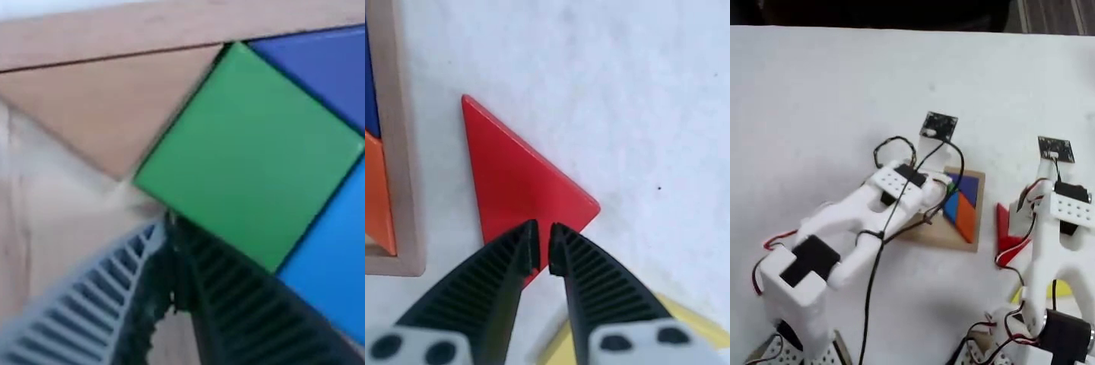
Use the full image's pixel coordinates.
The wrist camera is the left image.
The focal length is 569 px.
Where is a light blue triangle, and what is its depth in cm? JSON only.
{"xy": [344, 259], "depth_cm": 12.1}
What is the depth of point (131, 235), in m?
0.115
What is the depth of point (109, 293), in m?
0.102
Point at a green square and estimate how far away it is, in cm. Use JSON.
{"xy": [250, 153], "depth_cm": 11.7}
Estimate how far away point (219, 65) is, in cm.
11.5
